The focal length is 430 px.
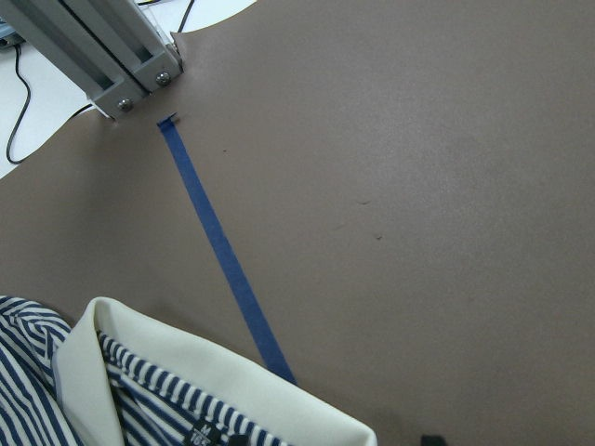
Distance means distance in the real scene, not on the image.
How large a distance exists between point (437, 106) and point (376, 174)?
51mm

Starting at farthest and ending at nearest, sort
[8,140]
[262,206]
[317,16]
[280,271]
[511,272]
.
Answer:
[8,140] > [317,16] > [262,206] > [280,271] > [511,272]

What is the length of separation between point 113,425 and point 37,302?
10.9 centimetres

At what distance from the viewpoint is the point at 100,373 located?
21.9 centimetres

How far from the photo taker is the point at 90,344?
0.228 m

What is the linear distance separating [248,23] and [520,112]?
200mm

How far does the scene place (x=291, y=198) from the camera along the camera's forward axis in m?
0.240

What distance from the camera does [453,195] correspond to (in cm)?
21.0

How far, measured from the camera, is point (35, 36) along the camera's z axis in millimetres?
249

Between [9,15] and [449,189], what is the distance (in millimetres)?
255

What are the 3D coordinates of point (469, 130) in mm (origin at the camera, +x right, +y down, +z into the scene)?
(88, -47, 222)

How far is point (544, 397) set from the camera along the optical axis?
0.164 meters

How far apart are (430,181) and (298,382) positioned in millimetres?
117

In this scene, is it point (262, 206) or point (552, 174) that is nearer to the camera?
point (552, 174)

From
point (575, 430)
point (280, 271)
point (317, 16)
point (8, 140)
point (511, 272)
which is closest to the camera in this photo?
point (575, 430)

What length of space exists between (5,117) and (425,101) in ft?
1.868

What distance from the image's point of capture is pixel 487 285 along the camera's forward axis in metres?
0.188

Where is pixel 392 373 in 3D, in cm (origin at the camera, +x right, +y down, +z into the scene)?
(4.1, 6.6, 18.6)

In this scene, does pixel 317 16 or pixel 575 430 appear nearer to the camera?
pixel 575 430

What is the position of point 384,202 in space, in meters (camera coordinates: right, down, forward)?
(0.044, -0.010, 0.221)

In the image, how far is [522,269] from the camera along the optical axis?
0.609ft

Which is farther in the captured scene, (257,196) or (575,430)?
(257,196)

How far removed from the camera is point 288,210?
0.238 m
